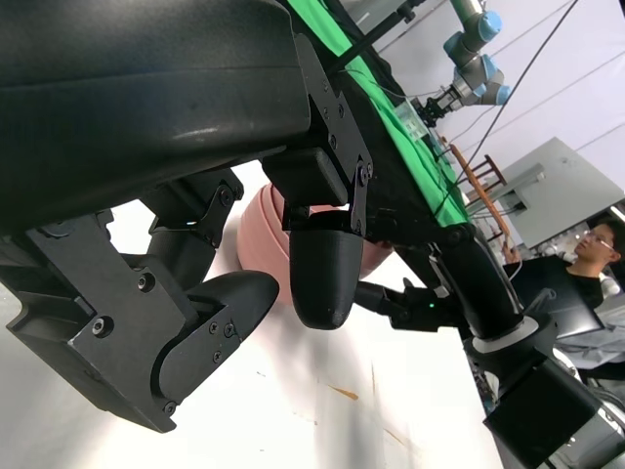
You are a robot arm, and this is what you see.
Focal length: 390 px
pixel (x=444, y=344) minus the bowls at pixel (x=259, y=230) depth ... 404 millimetres
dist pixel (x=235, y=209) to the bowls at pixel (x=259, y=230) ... 96 millimetres
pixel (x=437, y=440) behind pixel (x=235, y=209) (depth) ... 83 millimetres
